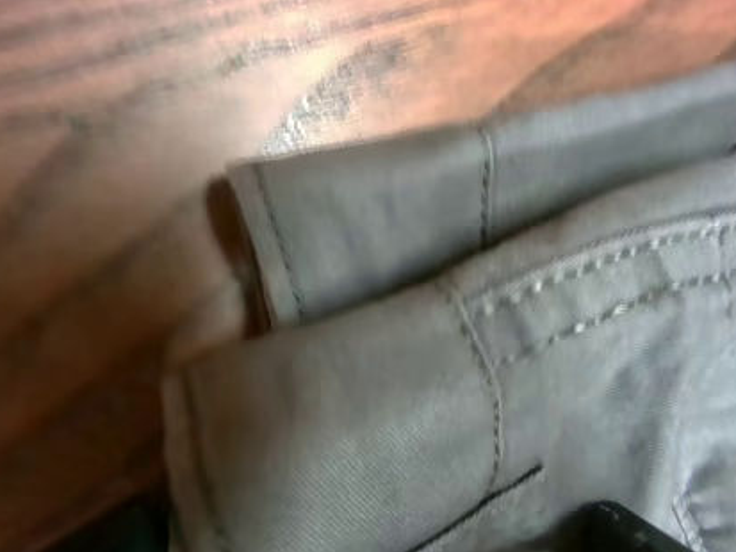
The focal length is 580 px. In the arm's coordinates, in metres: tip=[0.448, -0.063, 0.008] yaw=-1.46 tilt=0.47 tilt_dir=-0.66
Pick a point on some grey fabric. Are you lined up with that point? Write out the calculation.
Grey fabric: at (676, 360)
Spot straight below the gripper: (374, 525)
Error right in the image ~ 0.058 m
Error up in the image ~ 0.026 m
Image right, in the arm's axes = (cos(yaw), sin(yaw)) = (cos(-1.46), sin(-1.46)) = (0.111, -0.994)
Image up, in the arm's axes = (-sin(yaw), cos(yaw)) = (0.994, 0.111)
Move = error right * image right + error up * image up = 0.058 * (0.111, -0.994) + 0.026 * (0.994, 0.111) = (0.032, -0.055) m
Target = tip + move = (0.448, -0.063) + (0.032, -0.055) = (0.480, -0.118) m
Distance to move = sqrt(0.032**2 + (-0.055)**2) = 0.064 m
Lined up (within 0.02 m)? 0.064 >= 0.02, so no
